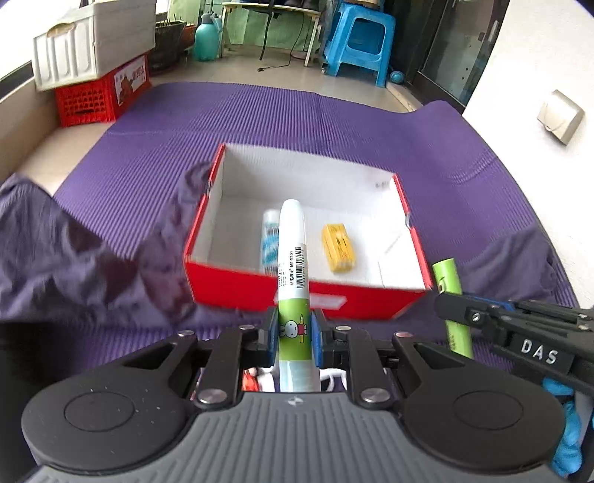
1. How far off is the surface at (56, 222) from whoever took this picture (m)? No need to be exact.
0.25 m
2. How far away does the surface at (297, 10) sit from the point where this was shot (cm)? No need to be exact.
100 cm
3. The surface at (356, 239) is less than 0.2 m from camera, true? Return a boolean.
false
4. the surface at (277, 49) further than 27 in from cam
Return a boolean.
true
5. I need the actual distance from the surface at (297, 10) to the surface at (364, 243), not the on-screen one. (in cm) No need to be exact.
128 cm
